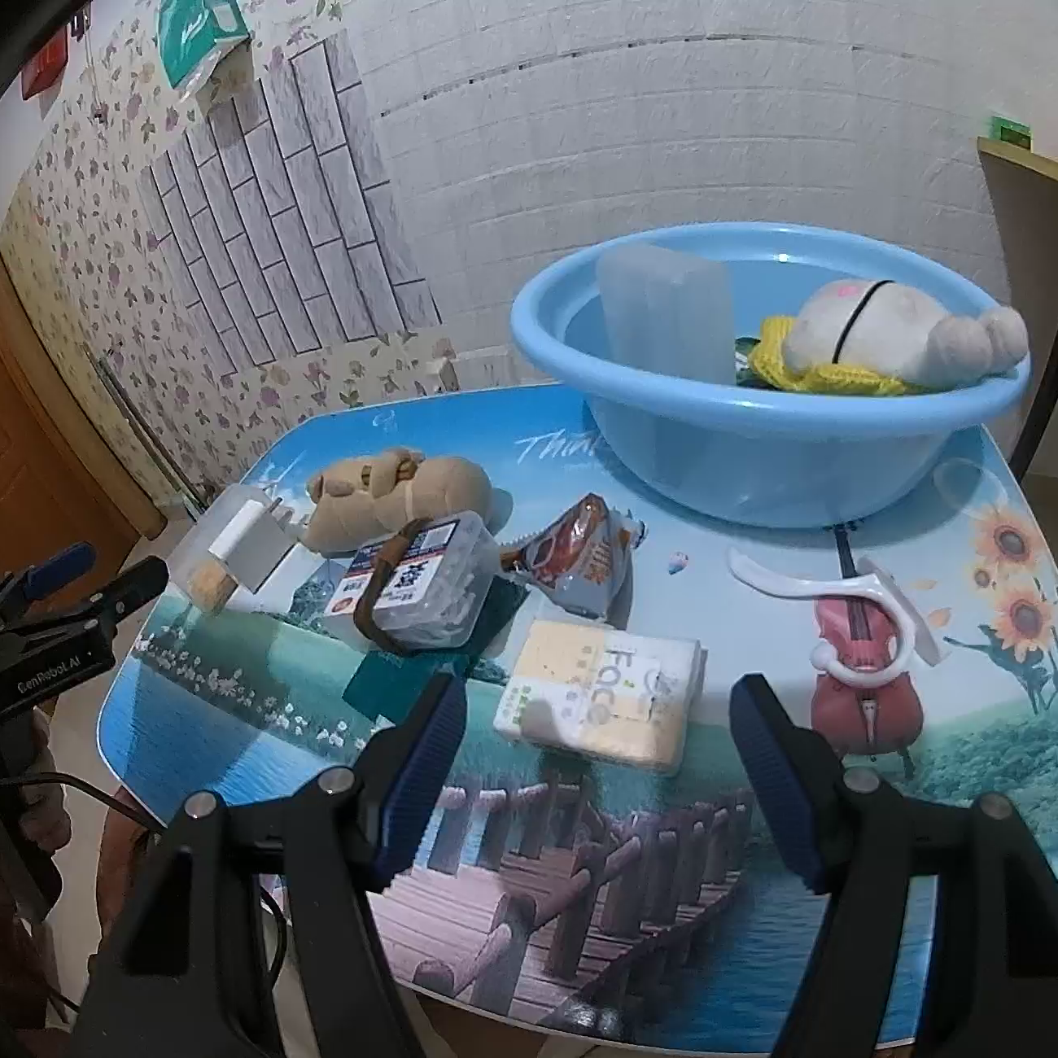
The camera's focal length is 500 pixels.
### Which way should the white hook at <878, 589> slide to get closer to the centre of the photo, left or right?
left

### A person stands opposite the camera, facing it. Is 'reach left from the white hook at <878, 589>' the right advice for getting the tissue pack at <605, 692>?
no

### Which half of the frame is the worse place to drop a tool that must not touch the part of the blue basin at <767, 456>, left or right?
right

### If you index the photo as a matrix with rows counted from the top, does the white plush toy at <889, 326> sit in an earlier row than the tissue pack at <605, 692>?
yes

### If the tissue pack at <605, 692> were nudged slightly to the right in the image, would the gap between it and the white plush toy at <889, 326> in the photo shrink?
yes

